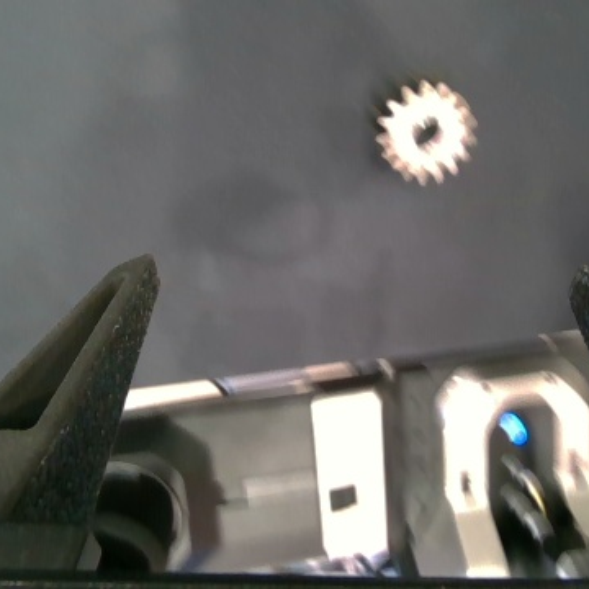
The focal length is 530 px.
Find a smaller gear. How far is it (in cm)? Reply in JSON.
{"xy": [427, 125], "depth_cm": 24.2}
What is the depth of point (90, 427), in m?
0.086
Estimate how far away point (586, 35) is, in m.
0.246
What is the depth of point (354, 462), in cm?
42.9
